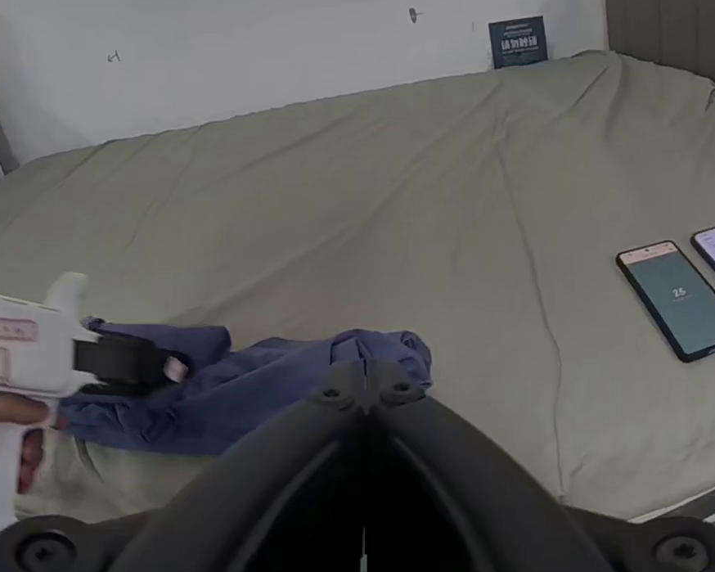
> how far is it pixel 279,81 to pixel 50,63
[A] 87 cm [B] 258 cm [C] 150 cm
[A]
> I want to know how far pixel 50,63 is from the camera.
[A] 127 cm [B] 60 cm
[A]
> Say which is nearer to the lens: pixel 481,384 or pixel 265,242.
[A] pixel 265,242 [B] pixel 481,384
[B]
> pixel 279,81 further from lens than pixel 414,408
[A] Yes [B] No
[A]
> Need depth of pixel 441,13 from the camera.
[A] 66 cm [B] 21 cm [C] 117 cm [D] 37 cm
[C]
> Looking at this photo, what's the depth of pixel 570,247?
[A] 51 cm [B] 28 cm
[A]
